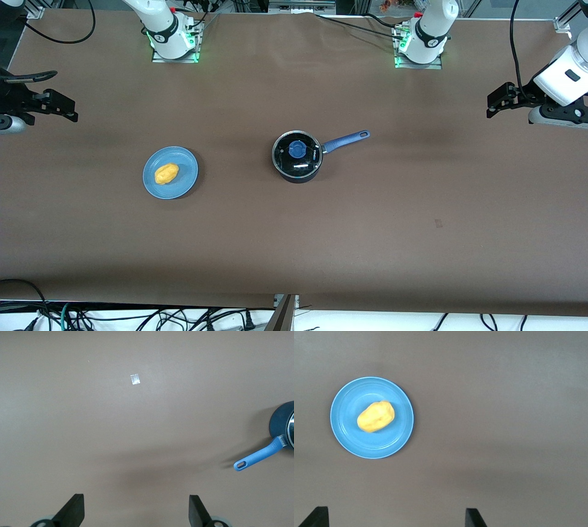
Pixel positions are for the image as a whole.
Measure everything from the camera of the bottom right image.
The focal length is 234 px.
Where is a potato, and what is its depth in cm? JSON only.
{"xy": [376, 416], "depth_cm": 52.2}
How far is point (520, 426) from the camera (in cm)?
59.1
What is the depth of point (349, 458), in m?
0.60
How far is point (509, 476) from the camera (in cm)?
61.5
